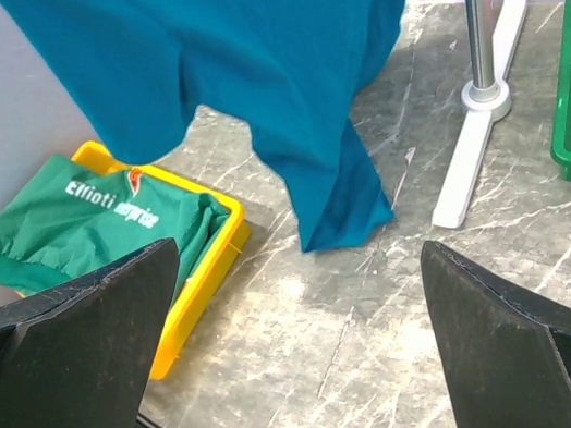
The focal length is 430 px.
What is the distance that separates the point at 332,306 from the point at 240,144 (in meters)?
0.31

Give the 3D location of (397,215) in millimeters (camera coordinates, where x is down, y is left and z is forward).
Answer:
(1, -136, 514)

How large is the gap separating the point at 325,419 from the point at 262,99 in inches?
12.88

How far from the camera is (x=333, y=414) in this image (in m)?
0.45

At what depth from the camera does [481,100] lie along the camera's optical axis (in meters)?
0.50

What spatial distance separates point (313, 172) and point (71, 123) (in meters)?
0.50

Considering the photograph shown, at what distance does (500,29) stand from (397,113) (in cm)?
17.8

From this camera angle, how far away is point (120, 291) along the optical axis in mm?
110

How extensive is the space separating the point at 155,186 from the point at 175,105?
29.7 cm

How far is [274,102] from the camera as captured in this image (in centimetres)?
39.2

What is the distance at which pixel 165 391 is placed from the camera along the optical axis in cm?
53.6

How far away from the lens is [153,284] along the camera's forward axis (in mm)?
132

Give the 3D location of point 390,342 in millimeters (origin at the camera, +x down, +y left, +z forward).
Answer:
(136, -112, 452)

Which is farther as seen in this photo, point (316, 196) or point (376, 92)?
point (376, 92)

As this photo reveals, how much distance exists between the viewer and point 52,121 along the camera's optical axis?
2.364 ft

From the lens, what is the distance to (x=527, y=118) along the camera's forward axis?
501mm

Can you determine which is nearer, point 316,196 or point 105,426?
point 105,426

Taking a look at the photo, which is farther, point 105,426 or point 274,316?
point 274,316

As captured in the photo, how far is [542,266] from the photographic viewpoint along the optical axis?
42.3 centimetres

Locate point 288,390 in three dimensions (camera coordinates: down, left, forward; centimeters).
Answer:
(19.3, -0.3, 47.5)

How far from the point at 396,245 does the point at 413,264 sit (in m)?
0.03

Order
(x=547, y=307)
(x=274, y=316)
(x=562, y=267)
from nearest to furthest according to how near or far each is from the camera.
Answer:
1. (x=547, y=307)
2. (x=562, y=267)
3. (x=274, y=316)

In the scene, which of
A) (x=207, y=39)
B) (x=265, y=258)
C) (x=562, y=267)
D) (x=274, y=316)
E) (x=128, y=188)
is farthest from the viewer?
(x=128, y=188)
